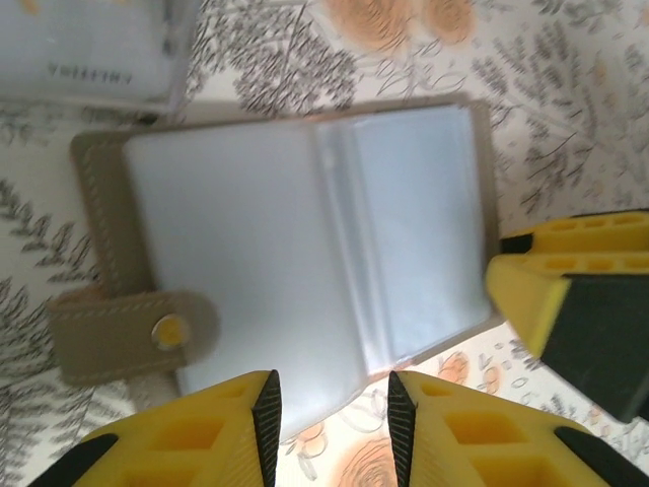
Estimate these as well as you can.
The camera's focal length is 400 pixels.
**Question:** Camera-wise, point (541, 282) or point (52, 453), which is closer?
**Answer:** Point (52, 453).

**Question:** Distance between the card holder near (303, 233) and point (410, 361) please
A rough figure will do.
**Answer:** Approx. 3 inches.

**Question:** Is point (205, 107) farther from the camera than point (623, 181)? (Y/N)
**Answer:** N.

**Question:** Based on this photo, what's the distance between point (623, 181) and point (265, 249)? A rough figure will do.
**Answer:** Approx. 9 inches.

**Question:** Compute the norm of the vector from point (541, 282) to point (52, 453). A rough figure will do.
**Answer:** Approx. 6 inches.

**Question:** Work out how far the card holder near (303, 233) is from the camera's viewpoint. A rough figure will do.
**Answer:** Approx. 5 inches.

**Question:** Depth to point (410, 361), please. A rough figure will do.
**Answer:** Approx. 6 inches.

